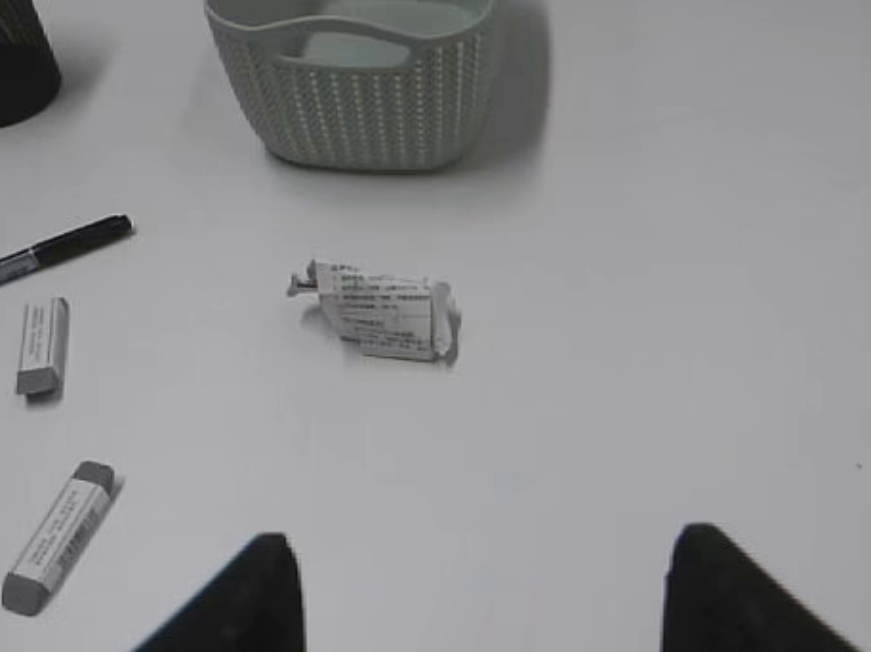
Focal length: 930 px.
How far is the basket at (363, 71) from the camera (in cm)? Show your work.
True size ≈ 13.6 cm
Edge pixels: (229, 79), (492, 79)
Size in pixels = 492 - 229 = 263 px
Distance from the camera = focal length * true size / size in pixels = 930 * 13.6 / 263 = 48.1 cm
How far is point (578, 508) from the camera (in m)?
0.40
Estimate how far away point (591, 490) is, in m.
0.40
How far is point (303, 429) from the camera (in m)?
0.42
